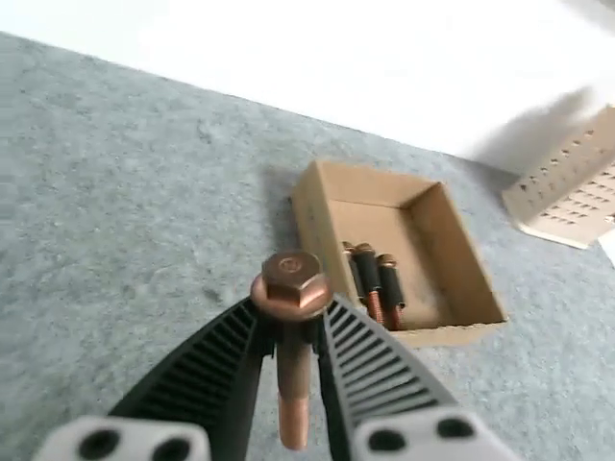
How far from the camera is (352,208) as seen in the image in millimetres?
427

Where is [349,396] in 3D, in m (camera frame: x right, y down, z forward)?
(0.008, 0.032, 0.083)

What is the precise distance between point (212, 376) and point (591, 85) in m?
0.59

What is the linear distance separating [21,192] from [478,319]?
0.37m

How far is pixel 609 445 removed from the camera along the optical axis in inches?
15.74

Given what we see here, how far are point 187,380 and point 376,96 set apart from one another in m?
0.44

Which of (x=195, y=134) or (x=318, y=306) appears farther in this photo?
(x=195, y=134)

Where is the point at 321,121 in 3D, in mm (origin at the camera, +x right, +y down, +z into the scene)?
(16, -123, 492)

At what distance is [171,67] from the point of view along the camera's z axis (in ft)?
1.36

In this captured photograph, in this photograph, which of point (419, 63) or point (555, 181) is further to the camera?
point (555, 181)

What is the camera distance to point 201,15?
14.97 inches

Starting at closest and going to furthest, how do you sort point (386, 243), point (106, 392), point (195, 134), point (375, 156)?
point (106, 392) → point (195, 134) → point (386, 243) → point (375, 156)

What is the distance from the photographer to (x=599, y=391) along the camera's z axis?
17.22 inches

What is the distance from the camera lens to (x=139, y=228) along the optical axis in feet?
1.03

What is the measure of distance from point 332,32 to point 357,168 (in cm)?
13.5

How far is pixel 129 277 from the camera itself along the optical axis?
29.0cm

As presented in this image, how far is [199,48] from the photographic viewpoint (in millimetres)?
405

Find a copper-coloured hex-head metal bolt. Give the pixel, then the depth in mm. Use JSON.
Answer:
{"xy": [291, 280], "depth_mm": 112}
